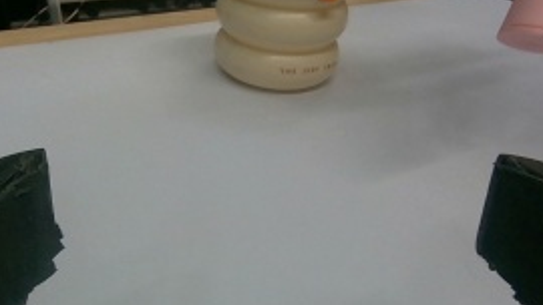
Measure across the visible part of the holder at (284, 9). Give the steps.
True span ≈ 9.7 cm
Edge pixels: (215, 9), (346, 16)
Span in pixels = sqrt((346 - 215)^2 + (16 - 9)^2) = 131 px
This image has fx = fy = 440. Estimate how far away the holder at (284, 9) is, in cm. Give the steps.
Depth = focal length * true span / span in pixels = 440 * 9.7 / 131 = 32.6 cm
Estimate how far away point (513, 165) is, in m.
0.082
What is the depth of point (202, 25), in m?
0.454
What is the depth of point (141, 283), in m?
0.191
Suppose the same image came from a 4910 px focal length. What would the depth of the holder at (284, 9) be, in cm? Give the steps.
Depth = focal length * true span / span in pixels = 4910 * 9.7 / 131 = 363.6 cm
